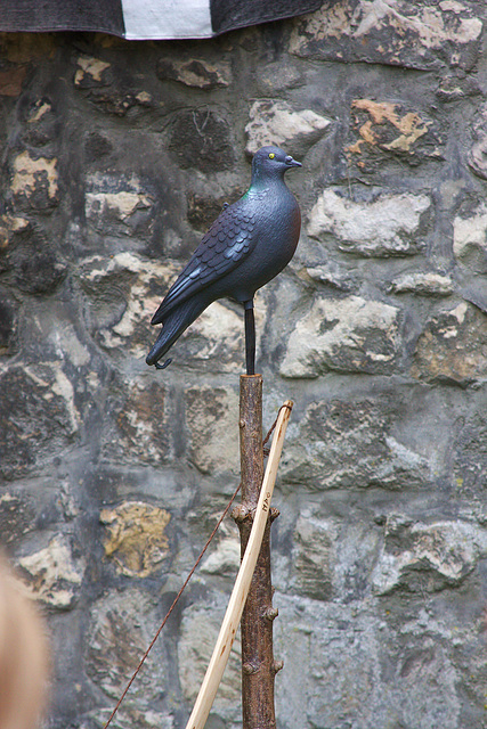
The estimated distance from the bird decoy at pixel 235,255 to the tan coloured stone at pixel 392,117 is 0.60 m.
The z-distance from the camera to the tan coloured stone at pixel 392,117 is 1.88 m.
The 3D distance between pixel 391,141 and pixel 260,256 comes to 0.56 m.
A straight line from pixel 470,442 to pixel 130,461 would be 0.66 m long.
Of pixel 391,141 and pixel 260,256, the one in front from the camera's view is pixel 260,256.
